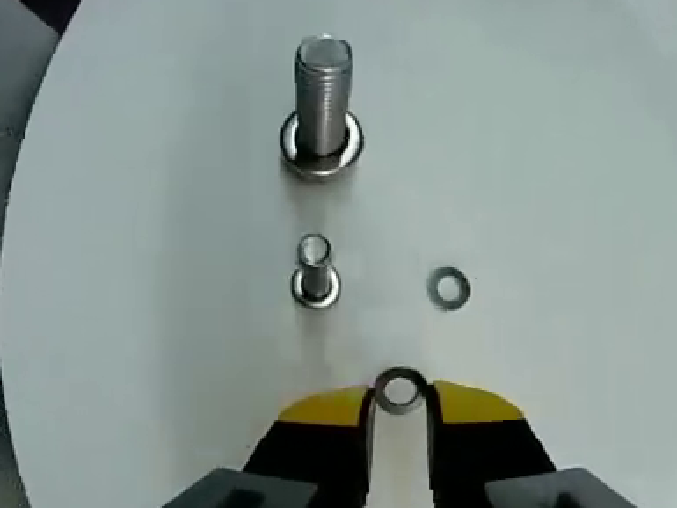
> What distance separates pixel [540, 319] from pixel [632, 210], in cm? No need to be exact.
~10 centimeters
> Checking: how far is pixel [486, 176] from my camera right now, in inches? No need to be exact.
That's 7 inches.
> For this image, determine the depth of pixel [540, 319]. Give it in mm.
About 155 millimeters.
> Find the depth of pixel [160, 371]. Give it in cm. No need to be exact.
Close to 14 centimeters.
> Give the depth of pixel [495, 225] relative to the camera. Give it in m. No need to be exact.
Maybe 0.17 meters.
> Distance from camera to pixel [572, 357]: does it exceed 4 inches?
Yes.
